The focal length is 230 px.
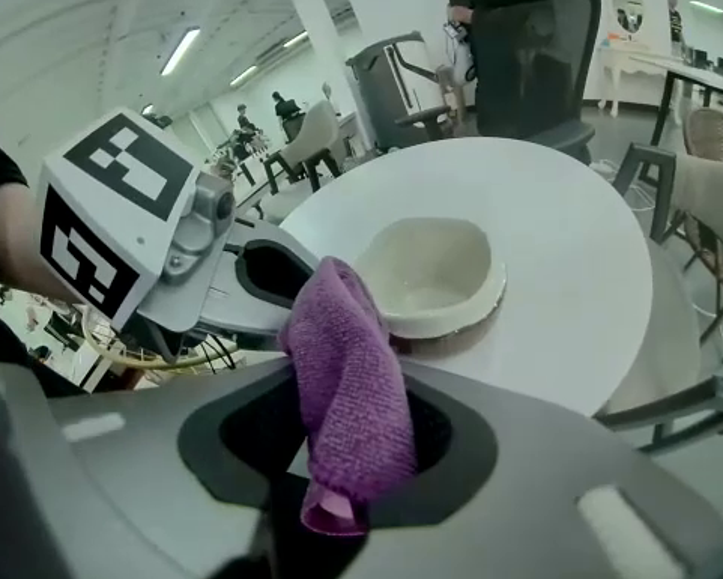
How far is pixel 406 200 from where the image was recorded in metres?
0.32

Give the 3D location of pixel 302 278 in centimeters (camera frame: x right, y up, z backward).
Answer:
(-4.6, 0.8, -17.6)

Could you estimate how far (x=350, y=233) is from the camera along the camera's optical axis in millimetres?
313

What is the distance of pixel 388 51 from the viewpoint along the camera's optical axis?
1246 millimetres

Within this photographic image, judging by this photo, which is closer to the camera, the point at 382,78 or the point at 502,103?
the point at 502,103

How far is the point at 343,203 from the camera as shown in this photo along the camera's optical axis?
0.37m

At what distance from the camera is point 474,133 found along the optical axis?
1.89m

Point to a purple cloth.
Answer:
(346, 375)

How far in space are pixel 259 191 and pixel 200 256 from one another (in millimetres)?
1541

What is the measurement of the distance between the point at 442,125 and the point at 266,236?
2319 millimetres

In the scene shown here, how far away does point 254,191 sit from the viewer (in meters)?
1.34

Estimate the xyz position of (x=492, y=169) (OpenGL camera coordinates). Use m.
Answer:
(0.197, 0.169, -0.282)

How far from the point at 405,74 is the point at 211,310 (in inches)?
88.52

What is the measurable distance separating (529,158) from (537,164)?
0.072 feet

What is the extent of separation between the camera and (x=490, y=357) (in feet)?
0.52

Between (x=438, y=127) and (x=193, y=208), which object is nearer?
(x=193, y=208)

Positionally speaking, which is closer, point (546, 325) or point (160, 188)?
point (160, 188)

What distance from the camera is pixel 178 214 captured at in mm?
87
